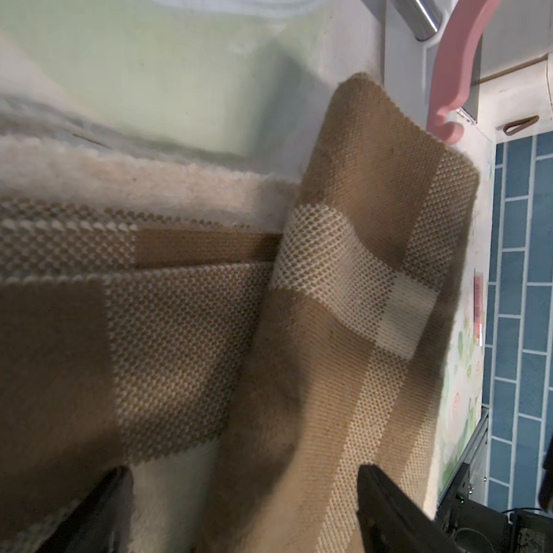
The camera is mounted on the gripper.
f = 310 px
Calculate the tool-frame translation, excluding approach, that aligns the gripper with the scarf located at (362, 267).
4.5cm to the right / 4.3cm up
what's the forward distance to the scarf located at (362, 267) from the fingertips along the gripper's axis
roughly 4.9cm
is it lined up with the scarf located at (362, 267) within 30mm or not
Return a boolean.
false
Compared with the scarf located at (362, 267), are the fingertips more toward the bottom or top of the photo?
bottom
